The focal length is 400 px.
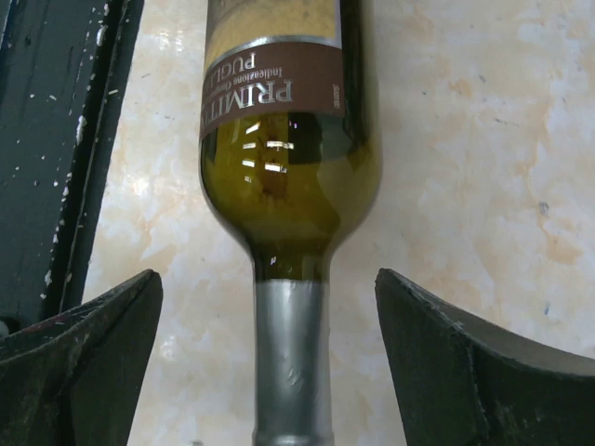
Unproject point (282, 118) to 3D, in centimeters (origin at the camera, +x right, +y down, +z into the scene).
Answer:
(-0.5, -3.4, 13.2)

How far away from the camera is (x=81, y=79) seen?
0.823 ft

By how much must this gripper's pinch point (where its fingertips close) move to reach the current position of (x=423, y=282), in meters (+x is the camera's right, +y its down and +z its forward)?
(0.084, 0.013, 0.089)

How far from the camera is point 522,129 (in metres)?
0.247

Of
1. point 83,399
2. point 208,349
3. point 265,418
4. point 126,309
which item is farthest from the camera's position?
point 208,349

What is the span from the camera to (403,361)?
11.8 cm

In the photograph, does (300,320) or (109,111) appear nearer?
(300,320)

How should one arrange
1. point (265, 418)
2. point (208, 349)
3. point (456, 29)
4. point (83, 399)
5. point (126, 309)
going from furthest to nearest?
1. point (456, 29)
2. point (208, 349)
3. point (265, 418)
4. point (126, 309)
5. point (83, 399)

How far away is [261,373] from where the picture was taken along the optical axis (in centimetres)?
13.8

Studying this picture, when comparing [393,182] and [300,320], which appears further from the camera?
[393,182]

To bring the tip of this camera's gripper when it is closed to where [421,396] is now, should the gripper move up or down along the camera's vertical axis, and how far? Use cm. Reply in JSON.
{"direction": "down", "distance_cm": 2.3}

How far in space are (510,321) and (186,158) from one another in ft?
0.704

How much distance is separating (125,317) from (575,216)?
0.823ft

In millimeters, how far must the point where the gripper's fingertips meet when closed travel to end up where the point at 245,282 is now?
93

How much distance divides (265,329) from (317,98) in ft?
0.264

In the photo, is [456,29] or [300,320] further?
[456,29]

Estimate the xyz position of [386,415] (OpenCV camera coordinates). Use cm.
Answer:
(5.0, 11.0, 22.9)

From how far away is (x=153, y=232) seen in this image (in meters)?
0.242

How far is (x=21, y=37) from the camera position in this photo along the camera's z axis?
252 mm

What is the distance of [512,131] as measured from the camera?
0.247 metres

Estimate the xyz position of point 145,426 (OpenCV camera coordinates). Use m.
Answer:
(-0.089, 0.119, 0.229)

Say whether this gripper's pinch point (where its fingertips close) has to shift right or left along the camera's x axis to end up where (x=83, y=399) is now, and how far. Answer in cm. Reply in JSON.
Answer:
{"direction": "left", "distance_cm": 3.6}

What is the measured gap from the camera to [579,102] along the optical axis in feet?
0.815

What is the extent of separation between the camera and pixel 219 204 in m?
0.142

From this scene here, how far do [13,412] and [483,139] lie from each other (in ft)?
0.839

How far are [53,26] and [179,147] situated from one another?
0.390ft
